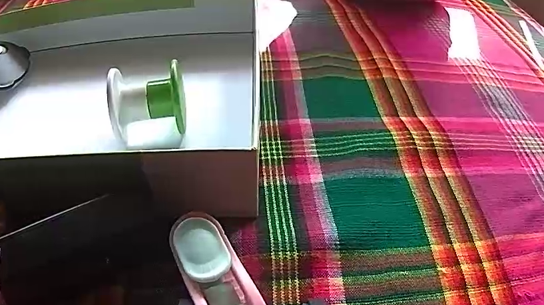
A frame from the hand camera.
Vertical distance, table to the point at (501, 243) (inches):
0
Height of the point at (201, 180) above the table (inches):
1
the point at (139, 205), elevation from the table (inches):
1
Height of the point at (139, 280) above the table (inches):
0
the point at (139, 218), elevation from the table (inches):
1
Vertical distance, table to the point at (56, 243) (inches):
1
